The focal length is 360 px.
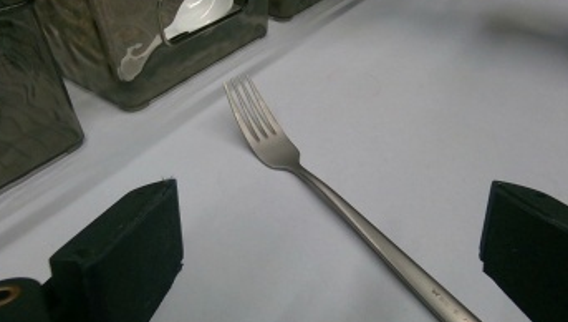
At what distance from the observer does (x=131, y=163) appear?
0.651ft

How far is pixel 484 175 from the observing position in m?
0.205

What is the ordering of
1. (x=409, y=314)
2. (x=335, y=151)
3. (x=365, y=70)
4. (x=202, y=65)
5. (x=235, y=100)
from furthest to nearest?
(x=365, y=70) → (x=202, y=65) → (x=235, y=100) → (x=335, y=151) → (x=409, y=314)

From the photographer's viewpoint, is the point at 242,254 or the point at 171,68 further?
the point at 171,68

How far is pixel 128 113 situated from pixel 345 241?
156mm

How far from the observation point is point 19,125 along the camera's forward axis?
0.564 feet

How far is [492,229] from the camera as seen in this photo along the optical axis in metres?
0.081

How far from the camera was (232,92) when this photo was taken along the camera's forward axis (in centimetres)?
24.7

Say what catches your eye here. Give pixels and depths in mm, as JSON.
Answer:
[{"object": "fork", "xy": [346, 208], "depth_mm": 177}]

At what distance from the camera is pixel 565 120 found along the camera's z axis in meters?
0.252

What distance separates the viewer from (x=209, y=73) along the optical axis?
26.6 cm

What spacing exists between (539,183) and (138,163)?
9.04 inches

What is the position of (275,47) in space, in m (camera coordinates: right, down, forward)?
(-0.007, -0.094, 0.302)

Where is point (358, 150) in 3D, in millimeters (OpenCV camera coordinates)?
(45, -6, 215)

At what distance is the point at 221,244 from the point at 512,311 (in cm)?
13.0

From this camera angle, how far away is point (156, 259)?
0.081 m

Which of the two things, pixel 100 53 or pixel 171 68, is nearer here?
pixel 100 53

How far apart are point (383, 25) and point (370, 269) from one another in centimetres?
26.9
